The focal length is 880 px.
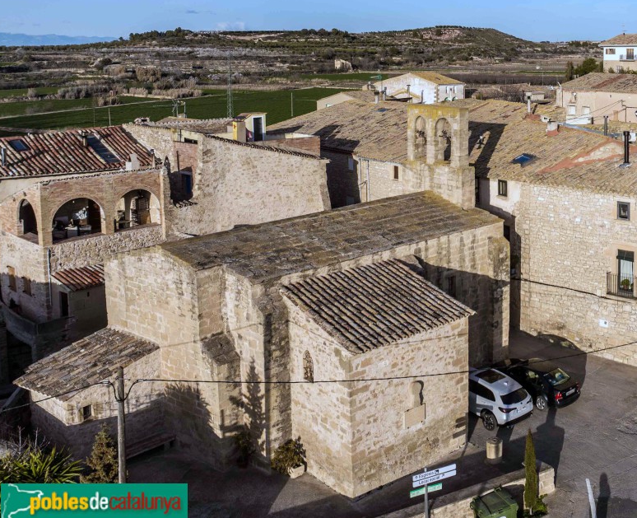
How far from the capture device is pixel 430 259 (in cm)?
2422

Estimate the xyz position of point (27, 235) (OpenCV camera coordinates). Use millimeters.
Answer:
(-9262, -734, 28179)

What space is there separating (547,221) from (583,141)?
3335 mm

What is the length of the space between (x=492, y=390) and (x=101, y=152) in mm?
17481

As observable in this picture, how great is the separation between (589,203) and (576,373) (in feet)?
17.0

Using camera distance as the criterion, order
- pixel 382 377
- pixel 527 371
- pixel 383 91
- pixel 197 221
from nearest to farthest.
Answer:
pixel 382 377 → pixel 527 371 → pixel 197 221 → pixel 383 91

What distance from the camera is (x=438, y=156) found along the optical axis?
28.1 metres

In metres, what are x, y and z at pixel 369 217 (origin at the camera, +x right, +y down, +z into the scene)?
(1.45, -1.18, 24.89)

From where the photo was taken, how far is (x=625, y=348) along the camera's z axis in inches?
1057

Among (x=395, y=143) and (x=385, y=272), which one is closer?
(x=385, y=272)

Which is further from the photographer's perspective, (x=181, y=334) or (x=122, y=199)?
(x=122, y=199)

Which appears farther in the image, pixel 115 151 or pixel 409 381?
pixel 115 151

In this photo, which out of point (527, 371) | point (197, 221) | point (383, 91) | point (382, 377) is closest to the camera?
point (382, 377)

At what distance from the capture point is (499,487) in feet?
64.0

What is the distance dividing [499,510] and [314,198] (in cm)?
1556

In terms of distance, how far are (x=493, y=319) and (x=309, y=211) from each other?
840 centimetres

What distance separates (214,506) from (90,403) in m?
4.10

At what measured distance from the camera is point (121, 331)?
2312 cm

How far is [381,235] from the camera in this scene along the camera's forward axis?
23528 mm

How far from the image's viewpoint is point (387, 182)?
3372cm

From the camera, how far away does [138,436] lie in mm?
22108

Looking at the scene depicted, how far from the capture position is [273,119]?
2196 inches

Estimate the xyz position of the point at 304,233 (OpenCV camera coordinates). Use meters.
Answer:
(-0.36, -0.67, 23.15)
